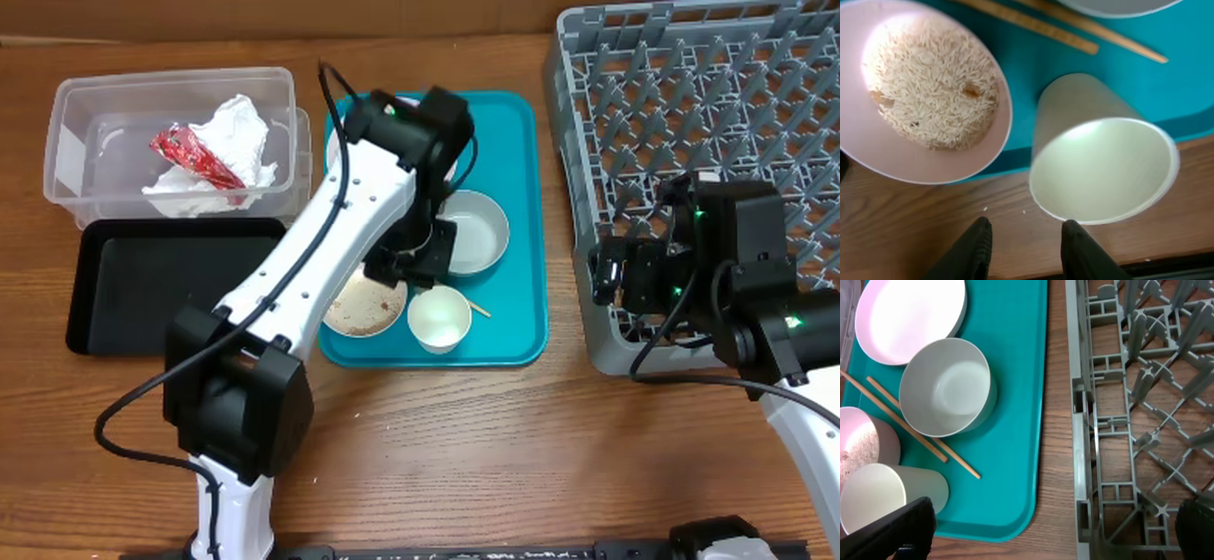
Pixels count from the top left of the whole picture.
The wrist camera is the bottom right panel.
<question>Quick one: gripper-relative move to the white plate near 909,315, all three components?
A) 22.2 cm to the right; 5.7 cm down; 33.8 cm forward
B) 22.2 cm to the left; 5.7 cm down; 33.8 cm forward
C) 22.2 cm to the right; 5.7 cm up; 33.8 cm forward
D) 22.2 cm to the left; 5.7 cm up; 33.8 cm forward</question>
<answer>D</answer>
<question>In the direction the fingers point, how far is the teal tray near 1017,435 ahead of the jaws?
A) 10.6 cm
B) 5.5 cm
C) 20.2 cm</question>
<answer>C</answer>
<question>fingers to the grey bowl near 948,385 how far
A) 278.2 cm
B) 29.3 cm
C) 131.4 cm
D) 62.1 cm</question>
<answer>B</answer>
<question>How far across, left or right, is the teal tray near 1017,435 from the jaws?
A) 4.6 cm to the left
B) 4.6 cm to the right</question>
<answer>A</answer>
